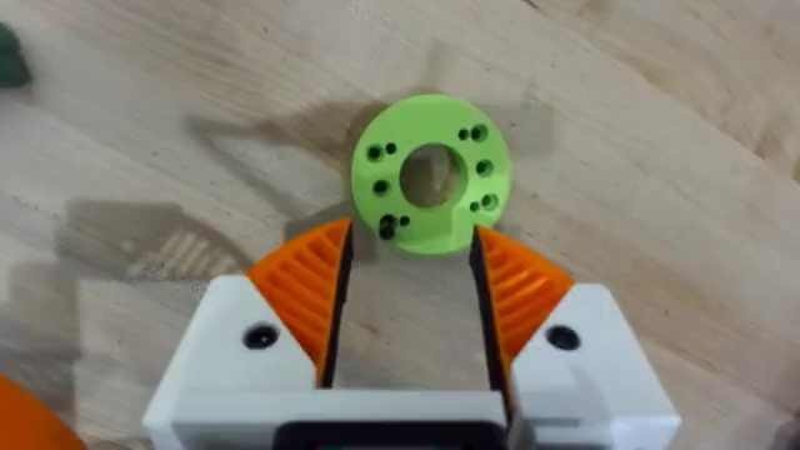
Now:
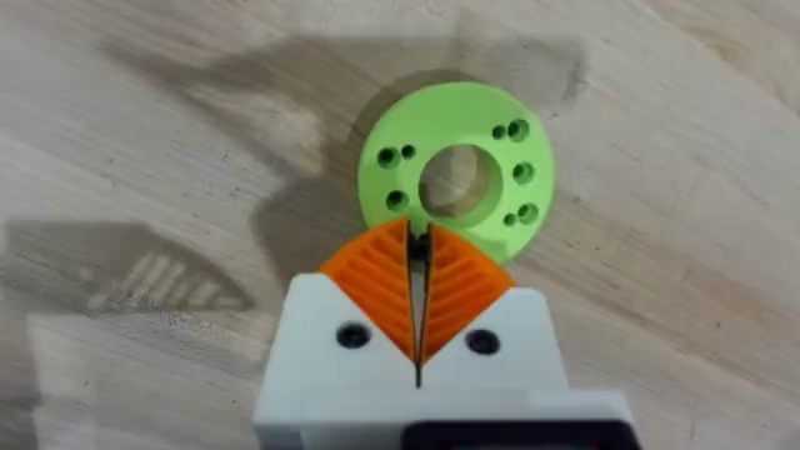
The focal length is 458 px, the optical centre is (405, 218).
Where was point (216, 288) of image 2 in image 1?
[233, 262]
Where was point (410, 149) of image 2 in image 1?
[392, 146]
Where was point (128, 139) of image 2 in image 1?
[170, 137]
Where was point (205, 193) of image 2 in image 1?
[228, 181]
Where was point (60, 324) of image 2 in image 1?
[103, 288]
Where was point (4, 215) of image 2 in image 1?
[68, 195]
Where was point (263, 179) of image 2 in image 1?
[275, 170]
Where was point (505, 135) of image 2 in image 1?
[469, 137]
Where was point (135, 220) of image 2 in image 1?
[171, 202]
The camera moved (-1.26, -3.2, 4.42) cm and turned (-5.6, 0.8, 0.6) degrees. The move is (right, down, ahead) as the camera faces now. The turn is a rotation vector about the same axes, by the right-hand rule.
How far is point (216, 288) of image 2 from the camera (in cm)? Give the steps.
Match in image 1: (233, 262)
Lens distortion: small
Corrected for the turn = (233, 262) rotated by (5.6, -0.8, -0.6) degrees = (227, 219)
Disparity in y = 219 - 288 = -69 px
Pixels from centre = 219 - 218 = 1 px
Depth = (focal length × move down - pixels from centre × move ahead) / disparity = (458 × (-3.2) - 1 × 4.42) / (-69) = (-1465.6 - 4.42) / (-69) = -1470.02 / (-69) = 21.3 cm
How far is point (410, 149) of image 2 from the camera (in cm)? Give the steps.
Match in image 1: (392, 146)
Lens distortion: small
Corrected for the turn = (392, 146) rotated by (5.6, -0.8, -0.6) degrees = (384, 99)
Disparity in y = 99 - 149 = -50 px
Pixels from centre = 99 - 218 = -119 px
Depth = (focal length × move down - pixels from centre × move ahead) / disparity = (458 × (-3.2) - (-119) × 4.42) / (-50) = (-1465.6 - (-525.98)) / (-50) = -939.62 / (-50) = 18.8 cm
